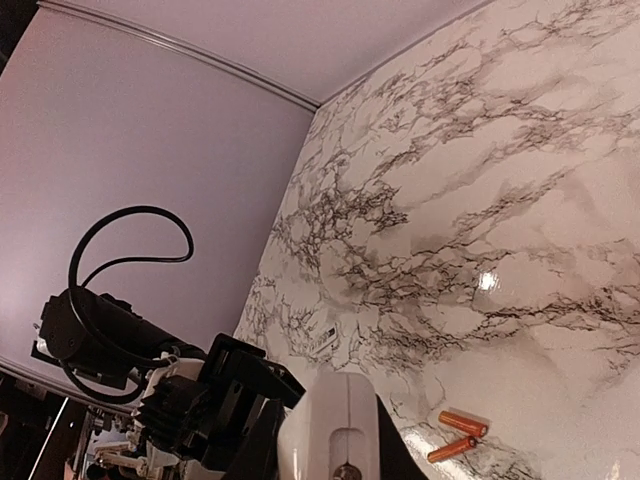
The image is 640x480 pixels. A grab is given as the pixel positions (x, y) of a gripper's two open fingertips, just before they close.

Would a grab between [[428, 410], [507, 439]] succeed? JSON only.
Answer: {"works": true}

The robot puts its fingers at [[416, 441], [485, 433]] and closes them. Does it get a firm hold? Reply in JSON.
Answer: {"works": false, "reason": "slips"}

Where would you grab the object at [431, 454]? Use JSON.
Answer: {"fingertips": [[428, 424], [505, 432]]}

